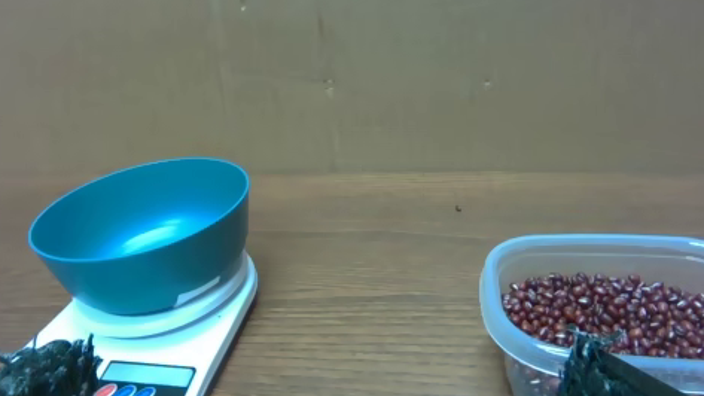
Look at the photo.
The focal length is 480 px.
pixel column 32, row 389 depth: 0.07 m
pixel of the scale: column 152, row 365
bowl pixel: column 143, row 235
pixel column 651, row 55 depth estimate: 0.52 m
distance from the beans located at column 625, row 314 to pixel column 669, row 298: 0.03 m
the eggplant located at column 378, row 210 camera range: not in frame
